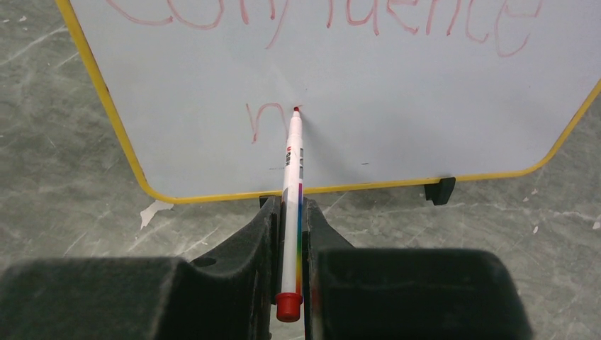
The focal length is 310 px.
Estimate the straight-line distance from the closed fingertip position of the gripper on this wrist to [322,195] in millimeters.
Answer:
139

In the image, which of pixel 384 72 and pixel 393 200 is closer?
pixel 384 72

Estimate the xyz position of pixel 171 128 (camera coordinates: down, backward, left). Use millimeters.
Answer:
(-26, -201, 88)

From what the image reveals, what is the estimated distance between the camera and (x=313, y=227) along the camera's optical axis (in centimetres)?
10.6

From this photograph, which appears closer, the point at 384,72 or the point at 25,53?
the point at 384,72

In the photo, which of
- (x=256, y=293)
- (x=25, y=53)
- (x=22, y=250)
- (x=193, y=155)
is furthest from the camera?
(x=25, y=53)

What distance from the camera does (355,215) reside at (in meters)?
0.287

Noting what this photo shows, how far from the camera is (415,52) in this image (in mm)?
187

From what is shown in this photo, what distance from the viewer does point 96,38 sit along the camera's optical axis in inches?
6.32

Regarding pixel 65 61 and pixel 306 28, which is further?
pixel 65 61

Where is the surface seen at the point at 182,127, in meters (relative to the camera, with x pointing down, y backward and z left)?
(-0.027, -0.201, 0.081)

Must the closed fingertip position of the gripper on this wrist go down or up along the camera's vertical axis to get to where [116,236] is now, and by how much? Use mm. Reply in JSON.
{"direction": "down", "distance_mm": 38}

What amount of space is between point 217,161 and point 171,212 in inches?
3.12

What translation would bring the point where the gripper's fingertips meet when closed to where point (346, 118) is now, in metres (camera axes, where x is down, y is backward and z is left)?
(-0.053, -0.063, -0.033)

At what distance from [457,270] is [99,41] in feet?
0.645

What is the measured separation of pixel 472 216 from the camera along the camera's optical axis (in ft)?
1.002

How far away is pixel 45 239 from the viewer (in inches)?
9.67

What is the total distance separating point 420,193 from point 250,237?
241mm

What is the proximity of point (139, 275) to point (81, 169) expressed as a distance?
28.3 cm

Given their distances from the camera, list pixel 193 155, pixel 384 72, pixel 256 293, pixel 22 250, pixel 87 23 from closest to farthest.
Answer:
pixel 256 293, pixel 87 23, pixel 384 72, pixel 193 155, pixel 22 250

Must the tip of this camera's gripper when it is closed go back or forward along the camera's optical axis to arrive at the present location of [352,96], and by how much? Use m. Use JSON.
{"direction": "forward", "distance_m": 0.052}

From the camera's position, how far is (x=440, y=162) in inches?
9.84

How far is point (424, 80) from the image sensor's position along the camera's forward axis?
0.200 m

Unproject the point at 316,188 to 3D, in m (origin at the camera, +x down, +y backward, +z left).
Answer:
(0.017, -0.254, -0.008)

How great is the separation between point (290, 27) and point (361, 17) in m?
0.040

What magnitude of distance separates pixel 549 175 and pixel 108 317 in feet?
1.346

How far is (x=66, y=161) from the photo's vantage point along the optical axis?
25.9 centimetres
